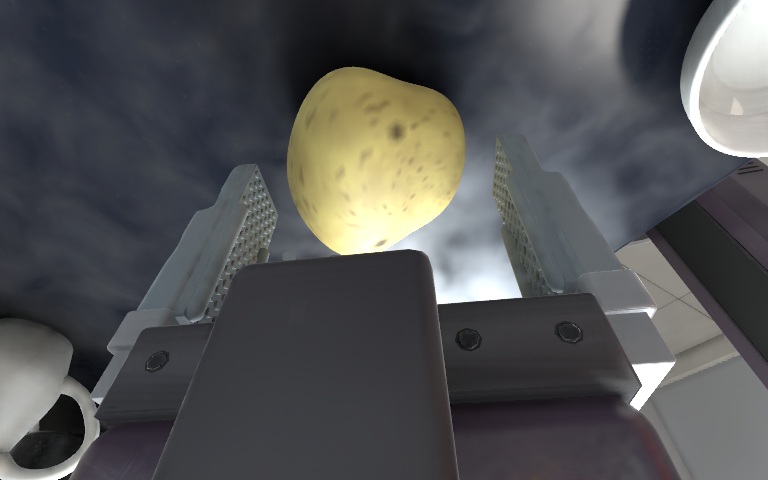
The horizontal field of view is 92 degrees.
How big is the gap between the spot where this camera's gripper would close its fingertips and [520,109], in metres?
0.072

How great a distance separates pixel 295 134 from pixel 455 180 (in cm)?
6.5

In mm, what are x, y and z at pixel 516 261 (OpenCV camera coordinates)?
(44, 7, 124)

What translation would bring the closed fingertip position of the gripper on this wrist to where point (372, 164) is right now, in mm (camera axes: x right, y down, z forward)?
(-1, 1, -31)

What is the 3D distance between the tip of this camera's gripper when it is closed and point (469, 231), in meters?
0.082

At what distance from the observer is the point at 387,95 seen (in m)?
0.122

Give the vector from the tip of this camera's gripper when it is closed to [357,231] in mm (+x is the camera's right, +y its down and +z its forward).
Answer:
(-8, 23, -12)

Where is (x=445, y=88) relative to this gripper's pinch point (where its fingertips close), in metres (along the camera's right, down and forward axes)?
(0.029, -0.039, 0.004)

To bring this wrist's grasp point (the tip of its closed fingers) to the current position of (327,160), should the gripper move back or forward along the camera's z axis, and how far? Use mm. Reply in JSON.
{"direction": "back", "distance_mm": 32}

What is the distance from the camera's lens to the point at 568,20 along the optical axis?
0.143m

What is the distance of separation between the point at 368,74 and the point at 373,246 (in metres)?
0.067

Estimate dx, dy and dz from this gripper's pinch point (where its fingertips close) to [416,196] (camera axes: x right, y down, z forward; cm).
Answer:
(1.5, 0.9, -1.4)

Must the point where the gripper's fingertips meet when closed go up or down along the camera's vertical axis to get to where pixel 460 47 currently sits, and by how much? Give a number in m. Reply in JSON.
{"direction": "up", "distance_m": 0.051}

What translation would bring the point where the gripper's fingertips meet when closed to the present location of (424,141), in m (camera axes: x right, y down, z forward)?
(0.017, -0.009, -0.025)

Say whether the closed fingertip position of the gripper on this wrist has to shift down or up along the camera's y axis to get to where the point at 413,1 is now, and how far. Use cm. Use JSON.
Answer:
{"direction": "up", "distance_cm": 6.3}

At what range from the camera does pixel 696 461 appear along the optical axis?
1533 mm

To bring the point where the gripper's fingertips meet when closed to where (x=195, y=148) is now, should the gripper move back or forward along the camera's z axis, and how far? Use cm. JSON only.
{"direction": "forward", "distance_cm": 2.4}

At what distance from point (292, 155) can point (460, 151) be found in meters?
0.064

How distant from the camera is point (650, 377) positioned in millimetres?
75

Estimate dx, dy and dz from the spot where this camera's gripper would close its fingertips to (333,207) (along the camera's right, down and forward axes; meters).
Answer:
(-0.016, 0.014, -0.021)
